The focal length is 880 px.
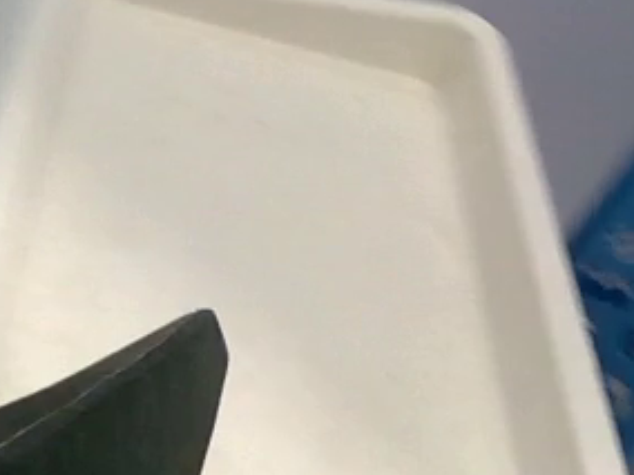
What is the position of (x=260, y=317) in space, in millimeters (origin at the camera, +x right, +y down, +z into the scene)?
(-18, 27, 303)

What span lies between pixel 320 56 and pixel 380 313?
141 mm

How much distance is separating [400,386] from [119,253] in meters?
0.10

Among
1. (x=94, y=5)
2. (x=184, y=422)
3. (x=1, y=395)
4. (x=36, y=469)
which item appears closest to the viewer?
(x=36, y=469)

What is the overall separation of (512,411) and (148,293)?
5.07 inches

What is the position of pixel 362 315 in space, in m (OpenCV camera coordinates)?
(0.017, 0.028, 0.317)

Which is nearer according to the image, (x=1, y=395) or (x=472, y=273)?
(x=1, y=395)

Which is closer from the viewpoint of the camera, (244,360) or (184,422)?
(184,422)

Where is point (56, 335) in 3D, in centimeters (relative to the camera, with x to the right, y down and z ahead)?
(-7.6, 2.9, 27.7)

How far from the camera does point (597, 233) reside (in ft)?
1.21

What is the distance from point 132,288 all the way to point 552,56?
1.177 feet

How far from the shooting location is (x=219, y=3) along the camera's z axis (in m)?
0.39

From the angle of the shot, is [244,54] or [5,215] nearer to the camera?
[5,215]

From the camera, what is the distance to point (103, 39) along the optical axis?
0.36m

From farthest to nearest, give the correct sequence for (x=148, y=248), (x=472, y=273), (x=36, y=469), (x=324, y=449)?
(x=472, y=273) > (x=148, y=248) > (x=324, y=449) > (x=36, y=469)

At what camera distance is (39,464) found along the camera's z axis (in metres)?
0.09

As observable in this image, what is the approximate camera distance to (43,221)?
298 mm

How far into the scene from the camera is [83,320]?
0.28 metres

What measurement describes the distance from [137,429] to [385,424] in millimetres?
183

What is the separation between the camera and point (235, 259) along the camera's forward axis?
1.035 ft

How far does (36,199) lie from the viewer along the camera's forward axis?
301 millimetres

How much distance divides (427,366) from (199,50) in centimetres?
16.8

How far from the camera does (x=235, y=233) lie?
1.062 feet
